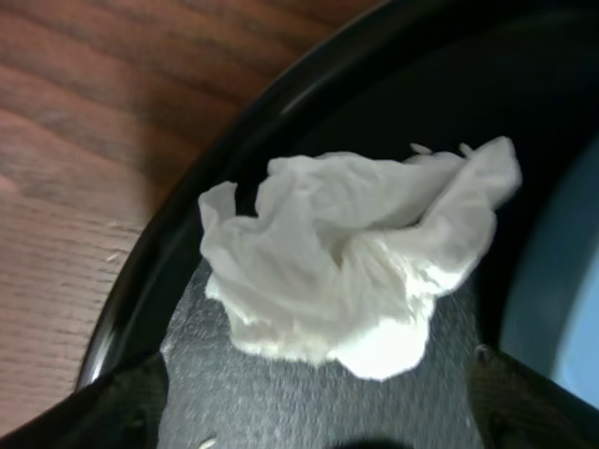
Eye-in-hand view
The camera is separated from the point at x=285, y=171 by 9.6 centimeters.
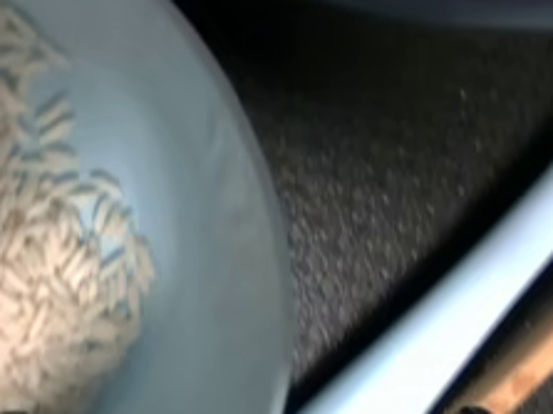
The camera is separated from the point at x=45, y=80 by 12.7 centimeters.
